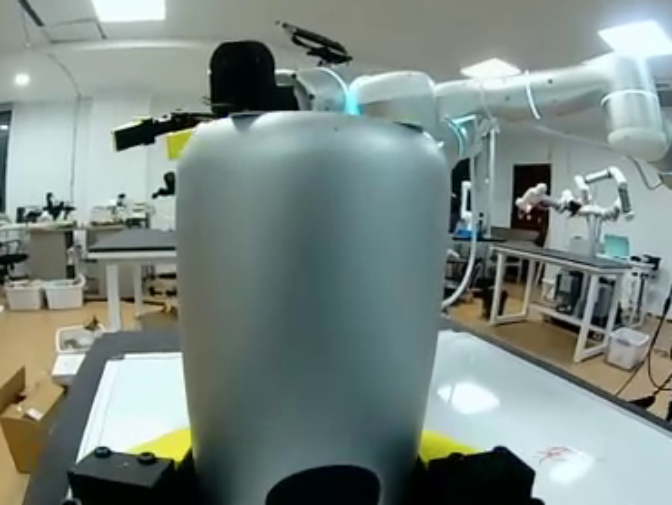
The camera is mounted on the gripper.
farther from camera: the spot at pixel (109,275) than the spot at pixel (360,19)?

No.

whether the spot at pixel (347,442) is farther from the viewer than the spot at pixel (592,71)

No.

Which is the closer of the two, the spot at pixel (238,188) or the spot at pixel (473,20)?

The spot at pixel (238,188).

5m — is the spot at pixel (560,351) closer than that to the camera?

Yes.

